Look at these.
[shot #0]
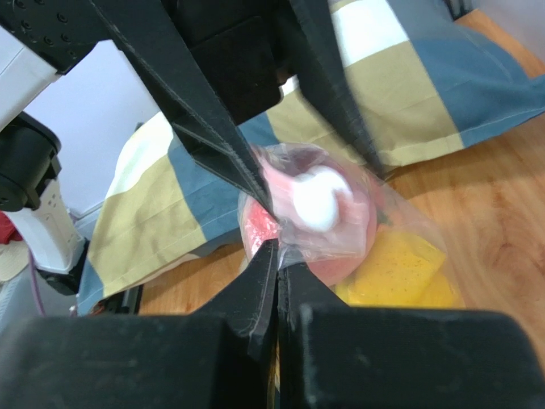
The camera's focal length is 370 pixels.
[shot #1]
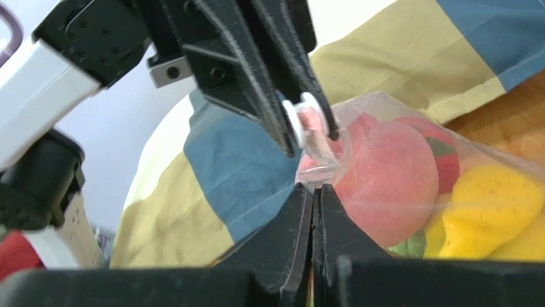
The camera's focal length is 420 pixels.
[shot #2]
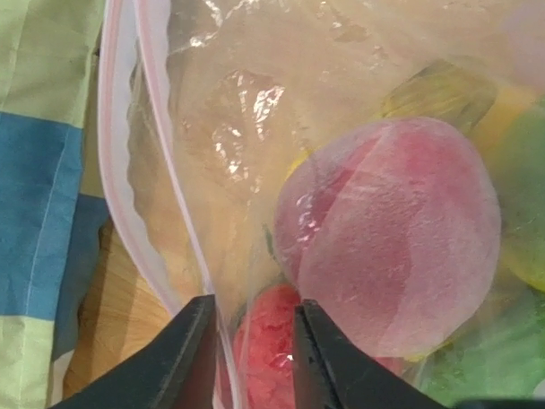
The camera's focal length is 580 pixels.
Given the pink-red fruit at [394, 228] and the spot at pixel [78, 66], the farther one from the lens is the spot at pixel [78, 66].
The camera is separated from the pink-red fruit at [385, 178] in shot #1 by seventeen centimetres.
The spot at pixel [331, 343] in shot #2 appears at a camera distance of eleven centimetres.
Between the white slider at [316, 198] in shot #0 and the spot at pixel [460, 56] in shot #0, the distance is thirty-four centimetres.
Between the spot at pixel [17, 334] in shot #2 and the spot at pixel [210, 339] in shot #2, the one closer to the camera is the spot at pixel [210, 339] in shot #2.
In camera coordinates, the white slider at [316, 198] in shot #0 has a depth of fifteen centimetres.
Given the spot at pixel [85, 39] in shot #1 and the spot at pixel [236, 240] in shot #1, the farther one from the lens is the spot at pixel [236, 240] in shot #1.
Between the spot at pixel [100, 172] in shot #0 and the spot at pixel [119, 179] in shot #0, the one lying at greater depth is the spot at pixel [100, 172] in shot #0.
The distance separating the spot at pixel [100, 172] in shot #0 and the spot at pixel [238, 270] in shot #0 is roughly forty-nine centimetres.
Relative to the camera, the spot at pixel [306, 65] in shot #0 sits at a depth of seventeen centimetres.
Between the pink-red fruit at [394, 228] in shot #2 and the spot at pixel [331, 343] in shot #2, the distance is six centimetres.
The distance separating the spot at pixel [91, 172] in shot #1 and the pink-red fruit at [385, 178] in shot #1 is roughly eighty-four centimetres.
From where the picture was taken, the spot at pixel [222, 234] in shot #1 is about fifty-three centimetres away.
